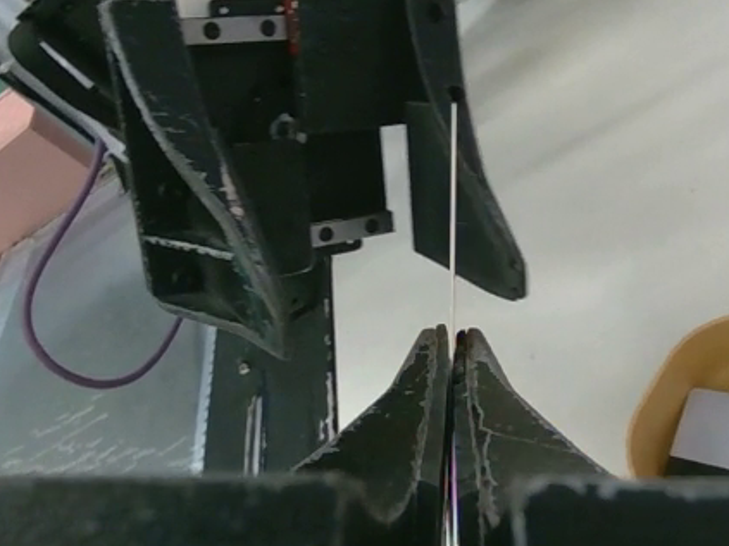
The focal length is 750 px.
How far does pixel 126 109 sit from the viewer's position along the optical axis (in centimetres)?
24.3

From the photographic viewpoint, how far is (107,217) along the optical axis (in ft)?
3.02

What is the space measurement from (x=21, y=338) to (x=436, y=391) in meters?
0.86

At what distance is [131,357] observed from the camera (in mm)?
708

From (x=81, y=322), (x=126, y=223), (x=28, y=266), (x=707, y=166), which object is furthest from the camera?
(x=28, y=266)

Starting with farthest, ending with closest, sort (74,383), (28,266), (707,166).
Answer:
1. (28,266)
2. (74,383)
3. (707,166)

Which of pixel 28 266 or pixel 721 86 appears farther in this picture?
pixel 28 266

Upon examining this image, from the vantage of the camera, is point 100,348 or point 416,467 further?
point 100,348

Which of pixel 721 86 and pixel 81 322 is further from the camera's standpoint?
pixel 81 322

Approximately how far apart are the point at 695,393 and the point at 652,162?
0.574 feet

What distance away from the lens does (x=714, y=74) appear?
46.5 cm

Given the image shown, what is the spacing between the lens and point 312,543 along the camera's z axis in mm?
34

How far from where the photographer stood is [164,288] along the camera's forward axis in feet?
0.85

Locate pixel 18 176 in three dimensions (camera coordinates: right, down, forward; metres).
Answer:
(-0.429, -0.122, 0.990)

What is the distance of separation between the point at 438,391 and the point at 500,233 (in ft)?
0.46

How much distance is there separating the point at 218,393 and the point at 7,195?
1.859ft

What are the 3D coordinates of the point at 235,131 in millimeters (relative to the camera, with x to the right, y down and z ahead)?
(-46, -51, 276)

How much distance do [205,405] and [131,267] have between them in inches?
10.48

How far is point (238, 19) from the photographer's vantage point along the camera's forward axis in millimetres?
261

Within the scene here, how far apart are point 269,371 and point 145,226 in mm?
332

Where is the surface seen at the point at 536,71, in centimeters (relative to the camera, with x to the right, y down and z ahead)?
(13.9, -16.2, 58.1)

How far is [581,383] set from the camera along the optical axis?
40.3 cm

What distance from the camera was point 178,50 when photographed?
236 mm
